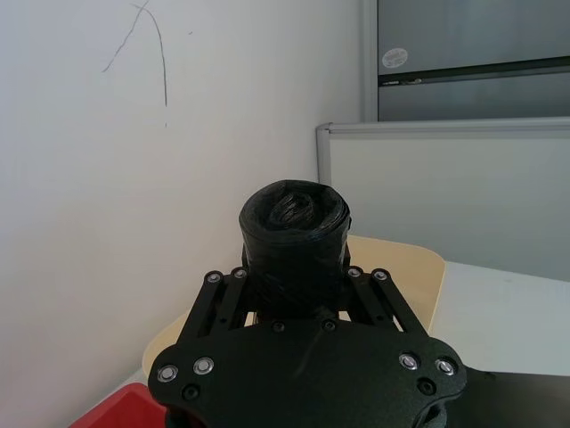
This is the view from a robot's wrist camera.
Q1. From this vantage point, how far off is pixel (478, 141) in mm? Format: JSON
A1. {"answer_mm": 608}

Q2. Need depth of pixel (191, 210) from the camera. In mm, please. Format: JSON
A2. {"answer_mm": 468}

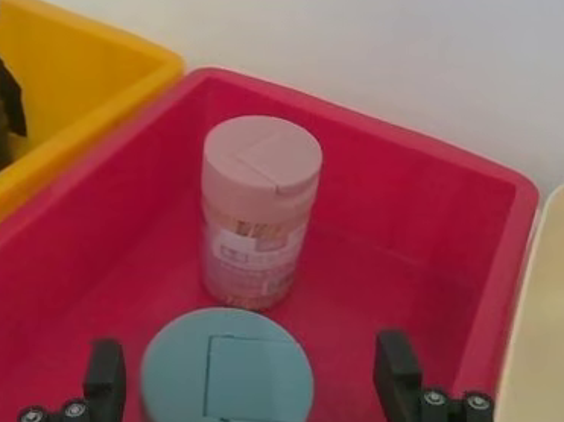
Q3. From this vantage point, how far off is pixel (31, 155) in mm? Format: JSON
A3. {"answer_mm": 248}

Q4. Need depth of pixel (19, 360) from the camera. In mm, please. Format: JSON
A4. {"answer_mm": 246}

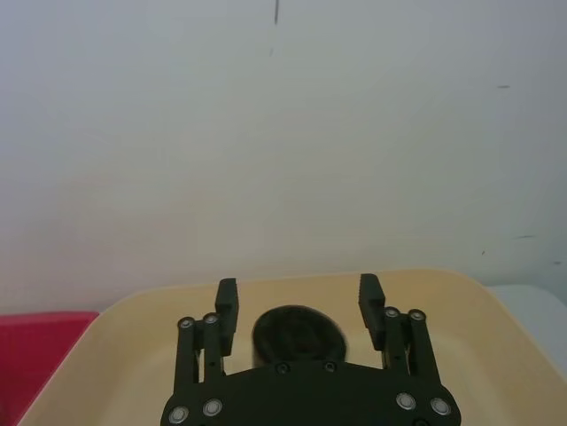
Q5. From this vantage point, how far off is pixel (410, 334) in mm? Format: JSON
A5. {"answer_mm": 143}

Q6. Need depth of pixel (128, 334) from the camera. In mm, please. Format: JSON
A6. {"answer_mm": 344}

